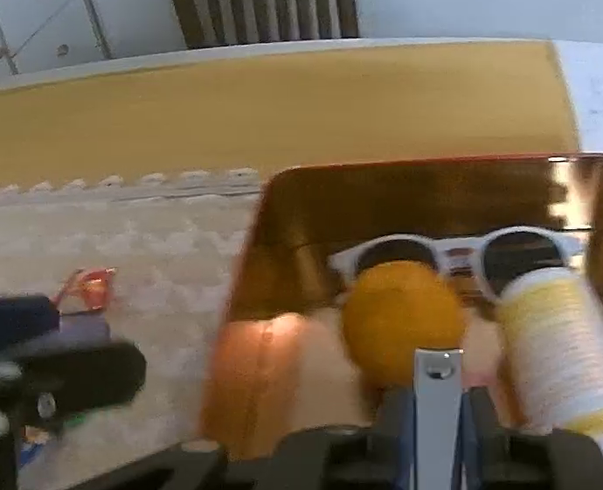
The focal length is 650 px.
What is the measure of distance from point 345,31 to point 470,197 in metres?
0.810

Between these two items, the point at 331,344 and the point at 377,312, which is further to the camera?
the point at 331,344

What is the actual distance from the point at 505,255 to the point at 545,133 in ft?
0.472

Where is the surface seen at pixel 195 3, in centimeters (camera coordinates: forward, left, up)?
(124.1, 22.9, 47.8)

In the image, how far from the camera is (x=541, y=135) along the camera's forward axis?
0.401m

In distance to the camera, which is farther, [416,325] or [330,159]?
[330,159]

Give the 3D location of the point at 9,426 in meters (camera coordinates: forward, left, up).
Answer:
(0.110, 0.056, -0.033)

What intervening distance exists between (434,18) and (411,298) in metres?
1.064

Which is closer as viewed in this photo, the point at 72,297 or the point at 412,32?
the point at 72,297

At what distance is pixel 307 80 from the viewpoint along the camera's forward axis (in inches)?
19.77

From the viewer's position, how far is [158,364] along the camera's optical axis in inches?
13.20

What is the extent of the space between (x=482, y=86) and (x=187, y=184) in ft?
0.727

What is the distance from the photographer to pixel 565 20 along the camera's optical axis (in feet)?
3.706

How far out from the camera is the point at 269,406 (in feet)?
0.967

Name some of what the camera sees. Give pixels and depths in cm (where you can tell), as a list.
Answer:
- orange (403,322): 25.5 cm
- nail clipper (438,458)

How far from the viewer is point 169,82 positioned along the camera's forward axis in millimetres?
553

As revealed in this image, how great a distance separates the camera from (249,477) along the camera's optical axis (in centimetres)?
8.6

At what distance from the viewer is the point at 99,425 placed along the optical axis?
31.6 centimetres
